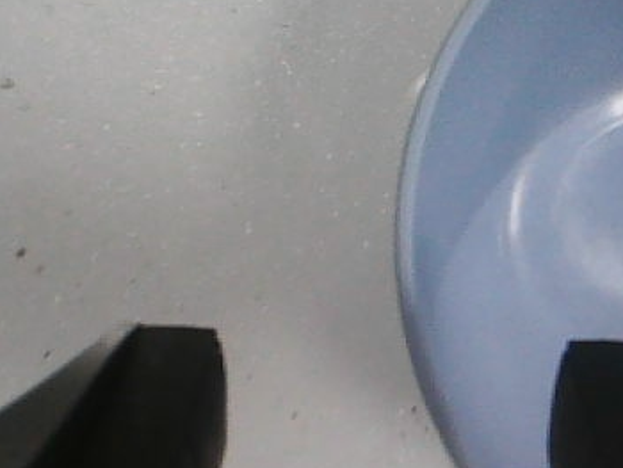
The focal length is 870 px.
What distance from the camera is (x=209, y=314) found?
200 mm

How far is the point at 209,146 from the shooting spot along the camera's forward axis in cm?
20.1

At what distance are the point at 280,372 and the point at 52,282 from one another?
0.177 ft

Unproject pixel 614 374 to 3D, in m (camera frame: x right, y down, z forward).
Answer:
(0.035, 0.016, 0.100)

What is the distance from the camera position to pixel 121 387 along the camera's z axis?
0.340ft

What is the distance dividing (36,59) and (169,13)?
0.03m

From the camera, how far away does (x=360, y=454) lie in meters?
0.20

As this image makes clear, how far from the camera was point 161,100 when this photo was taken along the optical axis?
20.1cm

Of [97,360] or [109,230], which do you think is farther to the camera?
[109,230]

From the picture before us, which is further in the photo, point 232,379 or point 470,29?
point 232,379

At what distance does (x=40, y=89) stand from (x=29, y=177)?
0.064 feet

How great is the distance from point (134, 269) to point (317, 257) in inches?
1.60

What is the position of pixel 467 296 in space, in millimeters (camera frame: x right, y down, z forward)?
(35, 14, 195)

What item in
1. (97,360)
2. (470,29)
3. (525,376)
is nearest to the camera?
(97,360)

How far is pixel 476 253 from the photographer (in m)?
0.20

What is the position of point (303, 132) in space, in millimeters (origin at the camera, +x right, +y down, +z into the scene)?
(-2, -23, 201)

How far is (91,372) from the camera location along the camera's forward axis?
10.1cm

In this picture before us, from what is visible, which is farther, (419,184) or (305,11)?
(305,11)

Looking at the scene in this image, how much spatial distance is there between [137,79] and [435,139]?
80mm

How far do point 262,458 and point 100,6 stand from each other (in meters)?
0.11

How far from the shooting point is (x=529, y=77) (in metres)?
0.18

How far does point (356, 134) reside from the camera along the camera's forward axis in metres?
0.20

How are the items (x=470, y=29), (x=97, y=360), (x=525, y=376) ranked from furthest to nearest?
1. (x=525, y=376)
2. (x=470, y=29)
3. (x=97, y=360)
